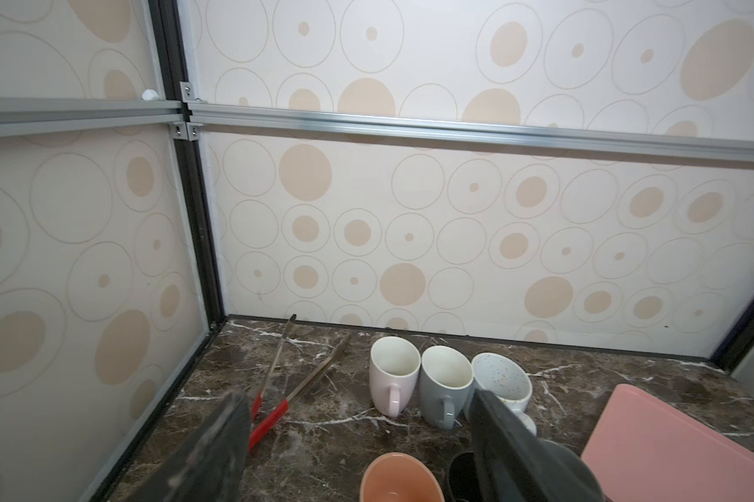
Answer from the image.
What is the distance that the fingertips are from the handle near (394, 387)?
~37.3 cm
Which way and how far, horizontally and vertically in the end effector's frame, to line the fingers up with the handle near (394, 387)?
Right by 5.3 cm, down by 28.6 cm
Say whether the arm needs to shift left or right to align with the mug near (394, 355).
Right
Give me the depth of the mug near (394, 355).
~49.4 cm
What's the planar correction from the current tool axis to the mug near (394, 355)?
Right by 6.1 cm, down by 29.4 cm
